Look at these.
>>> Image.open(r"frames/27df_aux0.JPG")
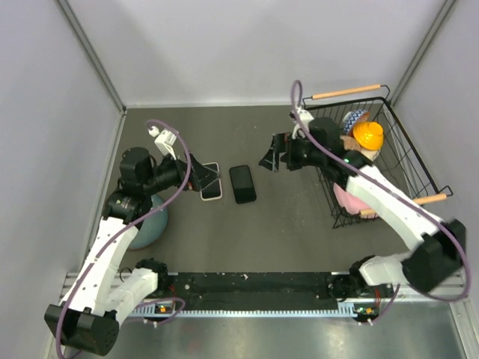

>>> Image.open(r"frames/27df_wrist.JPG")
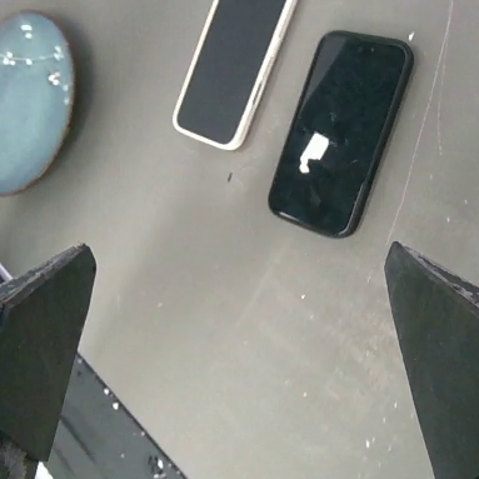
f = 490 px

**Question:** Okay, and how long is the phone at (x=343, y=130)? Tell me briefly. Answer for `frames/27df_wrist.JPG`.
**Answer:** 15.3 cm end to end.

